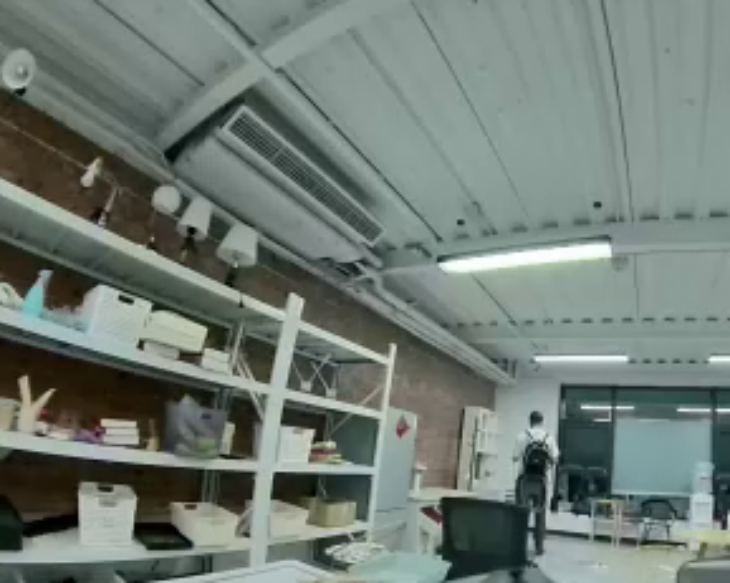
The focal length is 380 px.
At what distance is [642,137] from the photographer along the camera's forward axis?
174.1cm

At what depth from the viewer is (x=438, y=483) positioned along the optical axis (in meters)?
4.626

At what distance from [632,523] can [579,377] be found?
2459mm

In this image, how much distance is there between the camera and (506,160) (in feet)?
7.533

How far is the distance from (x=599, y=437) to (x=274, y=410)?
4.914 meters

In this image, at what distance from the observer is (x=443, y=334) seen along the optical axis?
4354mm

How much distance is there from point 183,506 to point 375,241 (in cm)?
217.0

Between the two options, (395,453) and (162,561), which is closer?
(162,561)

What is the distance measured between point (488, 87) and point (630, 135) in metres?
0.814

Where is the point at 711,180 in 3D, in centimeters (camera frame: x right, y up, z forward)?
(198.0, 82.7, 172.2)

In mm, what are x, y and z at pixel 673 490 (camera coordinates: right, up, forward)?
(4242, -2730, 3664)

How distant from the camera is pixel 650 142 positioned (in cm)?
173.8

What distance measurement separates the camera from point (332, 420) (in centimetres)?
334.3

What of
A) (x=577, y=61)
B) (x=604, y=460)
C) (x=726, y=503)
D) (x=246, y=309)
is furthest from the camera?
(x=604, y=460)

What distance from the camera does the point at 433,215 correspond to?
3050 millimetres

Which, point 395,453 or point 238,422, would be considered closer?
point 238,422

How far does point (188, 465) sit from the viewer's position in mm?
1785

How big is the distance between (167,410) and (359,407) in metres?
1.378

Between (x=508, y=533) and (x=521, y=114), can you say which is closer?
(x=508, y=533)

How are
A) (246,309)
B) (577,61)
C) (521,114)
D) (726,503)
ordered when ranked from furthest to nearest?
(726,503) → (246,309) → (521,114) → (577,61)

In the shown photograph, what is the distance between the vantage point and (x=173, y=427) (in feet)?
5.994

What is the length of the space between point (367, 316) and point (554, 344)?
2.540 m

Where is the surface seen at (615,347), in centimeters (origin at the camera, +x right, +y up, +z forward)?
(316.8, -60.7, 416.4)
